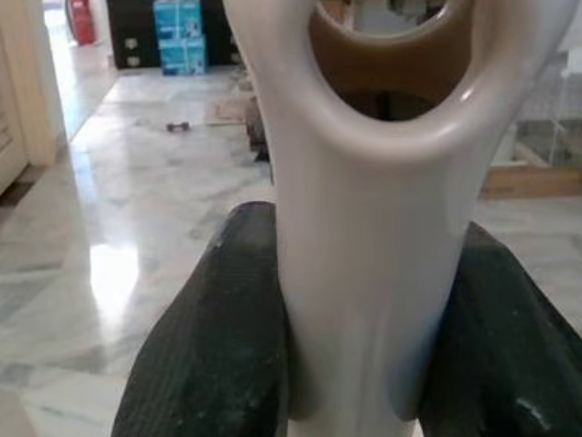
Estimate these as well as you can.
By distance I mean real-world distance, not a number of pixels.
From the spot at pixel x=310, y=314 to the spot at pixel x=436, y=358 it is 0.8 inches.
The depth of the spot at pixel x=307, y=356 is 2.9 inches.
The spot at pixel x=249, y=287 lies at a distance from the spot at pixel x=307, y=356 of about 0.5 inches.
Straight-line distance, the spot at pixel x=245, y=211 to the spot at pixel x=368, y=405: 1.2 inches.
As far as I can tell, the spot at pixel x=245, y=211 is 3.3 inches from the camera.
